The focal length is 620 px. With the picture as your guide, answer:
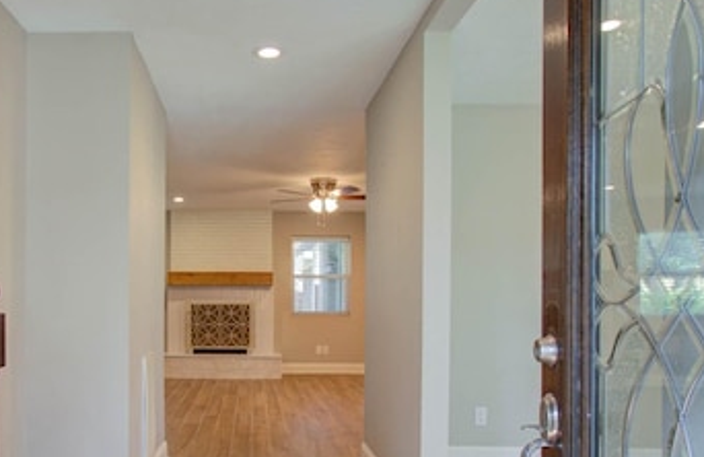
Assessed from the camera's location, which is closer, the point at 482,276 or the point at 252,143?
the point at 482,276

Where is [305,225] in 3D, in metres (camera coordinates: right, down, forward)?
(-0.74, -0.03, 9.48)

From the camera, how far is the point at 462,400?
4.31m

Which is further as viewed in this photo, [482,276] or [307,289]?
[307,289]

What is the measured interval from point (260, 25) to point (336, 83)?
3.14ft

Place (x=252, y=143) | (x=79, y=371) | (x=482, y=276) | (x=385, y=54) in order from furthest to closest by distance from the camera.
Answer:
(x=252, y=143) → (x=482, y=276) → (x=385, y=54) → (x=79, y=371)

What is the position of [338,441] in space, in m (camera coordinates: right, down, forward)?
(-0.12, 1.71, 4.88)

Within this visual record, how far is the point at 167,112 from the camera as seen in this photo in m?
4.32

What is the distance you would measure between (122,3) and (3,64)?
590mm

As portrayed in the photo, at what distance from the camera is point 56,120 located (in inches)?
112

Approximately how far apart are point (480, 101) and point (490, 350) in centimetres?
166

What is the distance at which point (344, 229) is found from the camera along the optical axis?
378 inches

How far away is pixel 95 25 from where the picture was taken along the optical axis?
285 centimetres

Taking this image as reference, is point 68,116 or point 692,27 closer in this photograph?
point 692,27

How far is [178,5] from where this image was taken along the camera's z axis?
2735 millimetres

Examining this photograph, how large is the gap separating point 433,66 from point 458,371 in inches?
85.5

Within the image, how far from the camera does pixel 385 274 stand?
146 inches

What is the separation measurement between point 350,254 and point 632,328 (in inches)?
338

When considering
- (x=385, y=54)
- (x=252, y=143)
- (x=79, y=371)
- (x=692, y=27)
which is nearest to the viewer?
(x=692, y=27)

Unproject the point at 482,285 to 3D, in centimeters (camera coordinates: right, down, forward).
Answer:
(85, 40, 443)

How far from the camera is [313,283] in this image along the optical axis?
945 centimetres

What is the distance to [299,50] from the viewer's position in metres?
3.33

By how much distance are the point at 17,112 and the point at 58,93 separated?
24 cm
